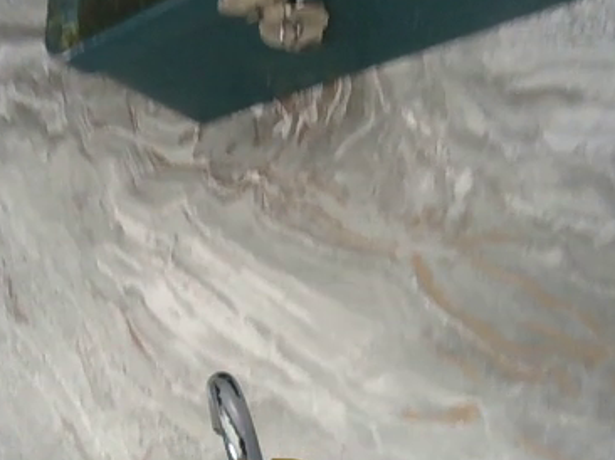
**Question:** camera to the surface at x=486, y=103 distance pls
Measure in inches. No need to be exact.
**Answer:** Roughly 8 in from the viewpoint.

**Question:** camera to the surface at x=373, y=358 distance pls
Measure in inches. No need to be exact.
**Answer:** Roughly 8 in from the viewpoint.

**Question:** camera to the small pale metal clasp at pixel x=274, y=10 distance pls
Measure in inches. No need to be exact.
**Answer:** Roughly 8 in from the viewpoint.

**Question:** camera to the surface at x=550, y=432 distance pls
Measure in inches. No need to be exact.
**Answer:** Roughly 7 in from the viewpoint.

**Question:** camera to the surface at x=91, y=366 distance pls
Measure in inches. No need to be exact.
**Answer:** Roughly 11 in from the viewpoint.

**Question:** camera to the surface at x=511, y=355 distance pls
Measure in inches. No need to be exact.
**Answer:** Roughly 8 in from the viewpoint.

